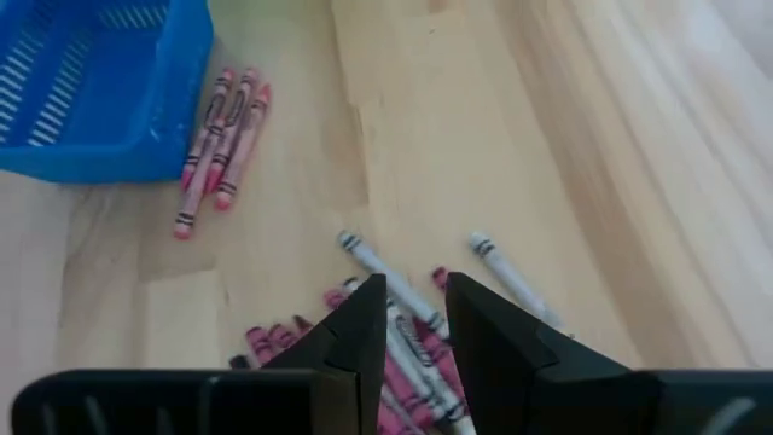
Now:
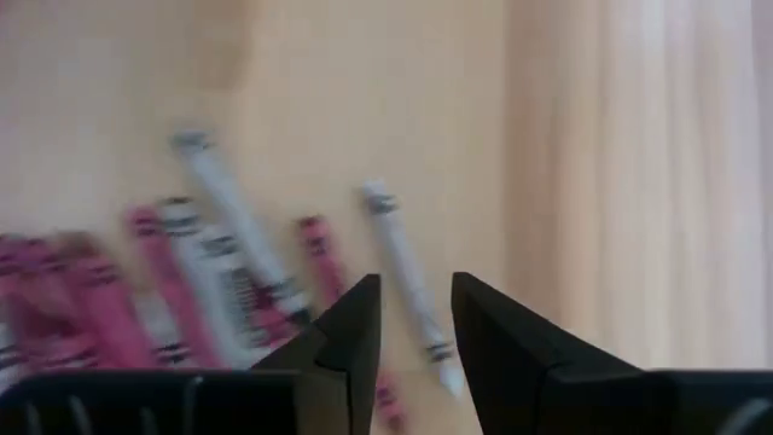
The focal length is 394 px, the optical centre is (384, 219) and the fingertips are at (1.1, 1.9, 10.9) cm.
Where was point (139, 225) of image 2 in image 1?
[333, 300]
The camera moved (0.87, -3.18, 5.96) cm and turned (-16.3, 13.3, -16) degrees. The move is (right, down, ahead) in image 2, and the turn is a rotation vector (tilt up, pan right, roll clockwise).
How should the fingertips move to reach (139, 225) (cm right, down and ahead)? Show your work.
Same point in image 1: (333, 300)
Lens distortion: small
Corrected for the turn = (333, 300) rotated by (16.3, -13.3, 16) degrees = (231, 158)
Shift in x = 231 - 139 = 92 px
Pixels from centre = 231 - 384 = -153 px
Depth = (focal length * move right - pixels from centre * move ahead) / shift = (394 * 0.87 - (-153) * 5.96) / 92 = (342.78 - (-911.88)) / 92 = 1254.66 / 92 = 13.6 cm
Right of the camera = (x - centre x) * depth / focal length = (139 - 384) * 13.6 / 394 = -8.5 cm
Down from the camera = (y - centre y) * depth / focal length = (225 - 219) * 13.6 / 394 = 0.2 cm
Offset = (right, down, depth) - fingertips = (-8.5, 0.2, 13.6) - (1.1, 1.9, 10.9) = (-9.6, -1.7, 2.7) cm
Between the fingers? no
